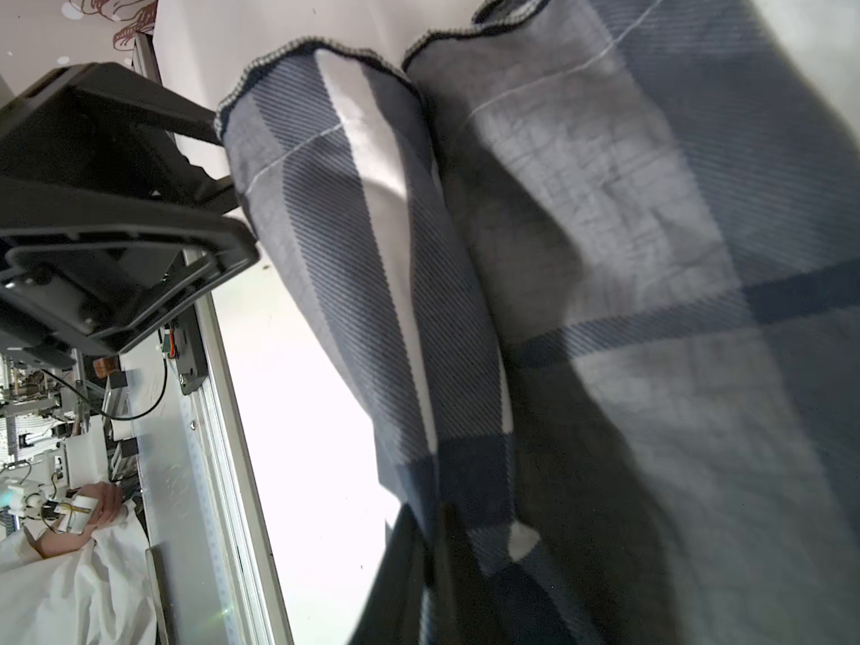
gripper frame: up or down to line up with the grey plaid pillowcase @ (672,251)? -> Shift up.
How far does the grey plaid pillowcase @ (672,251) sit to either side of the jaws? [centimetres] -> Roughly 5.3 centimetres right.
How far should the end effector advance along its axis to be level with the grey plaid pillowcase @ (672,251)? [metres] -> Still 0.016 metres.
